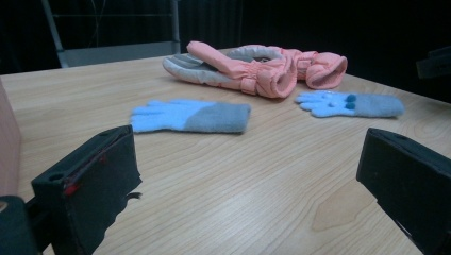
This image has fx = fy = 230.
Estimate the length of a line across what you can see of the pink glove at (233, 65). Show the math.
Physical size ≈ 20.1 cm
Endpoints: (178, 55), (296, 77)
Apparent size = √((296 − 178)² + (77 − 55)²) = 120 px
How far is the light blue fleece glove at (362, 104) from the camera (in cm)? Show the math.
Physical size ≈ 13.0 cm
Endpoints: (300, 104), (402, 104)
Apparent size = 402 − 300 = 102 px
Depth = focal length × physical size / apparent size = 230 × 13.0 / 102 = 29.3 cm
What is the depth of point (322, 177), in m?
0.197
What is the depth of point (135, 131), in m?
0.244
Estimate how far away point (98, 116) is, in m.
0.272
